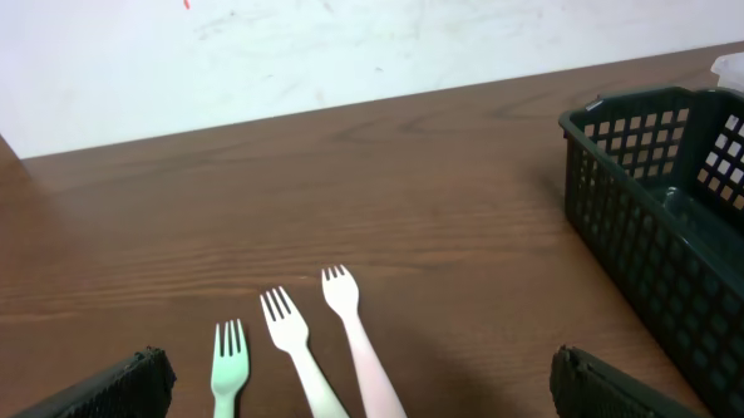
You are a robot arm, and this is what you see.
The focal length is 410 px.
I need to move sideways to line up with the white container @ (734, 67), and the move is 31.1 cm to the right.
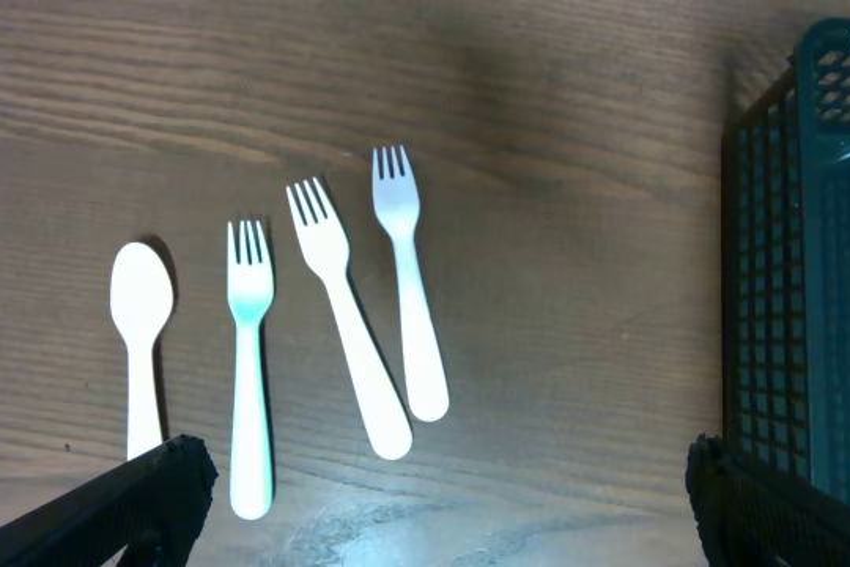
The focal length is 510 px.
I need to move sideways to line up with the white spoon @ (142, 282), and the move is 16.9 cm to the left.
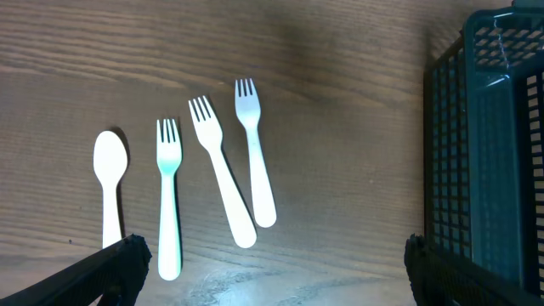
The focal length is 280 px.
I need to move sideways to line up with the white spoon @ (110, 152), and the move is 16.9 cm to the left.
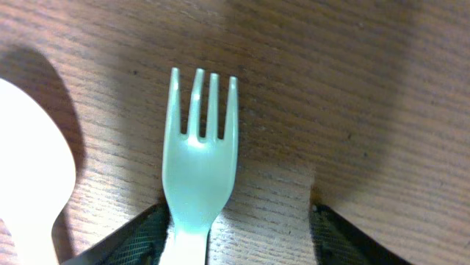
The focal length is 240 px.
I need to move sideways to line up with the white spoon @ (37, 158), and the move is 6.9 cm to the left.
